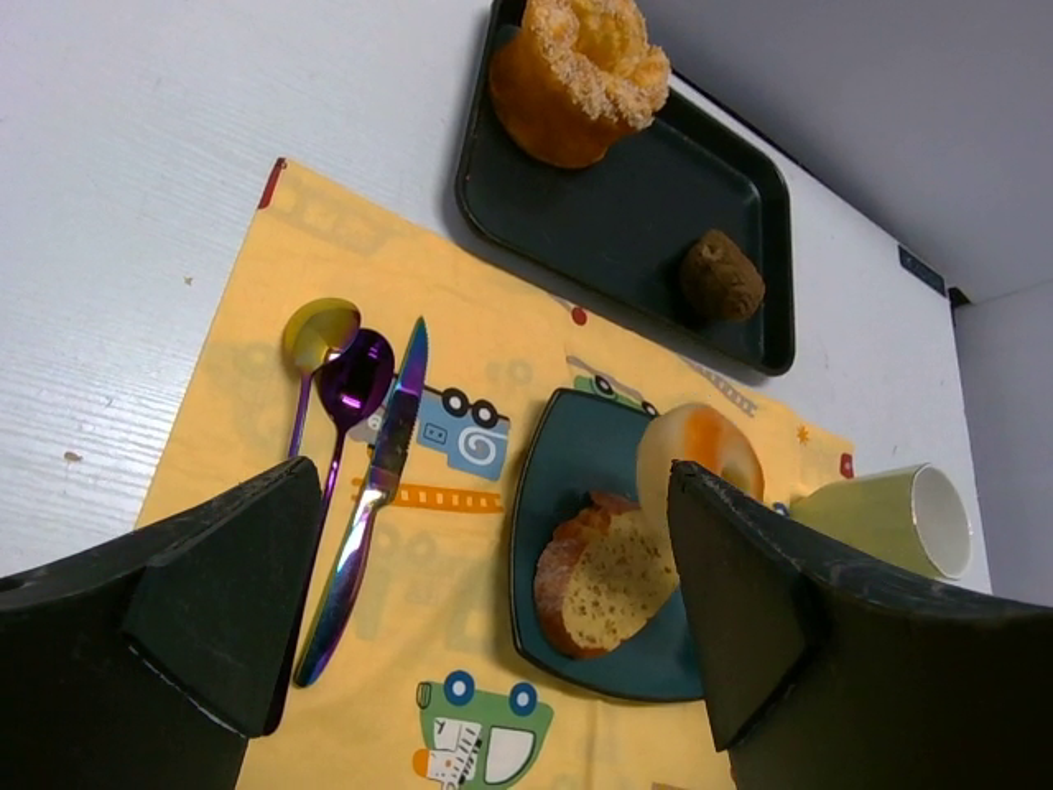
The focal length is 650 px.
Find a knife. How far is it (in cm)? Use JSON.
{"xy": [375, 496], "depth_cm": 35.9}
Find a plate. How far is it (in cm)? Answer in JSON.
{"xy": [560, 478], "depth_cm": 41.1}
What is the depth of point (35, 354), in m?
0.29
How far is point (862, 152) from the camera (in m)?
0.71
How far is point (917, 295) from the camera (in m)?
0.79
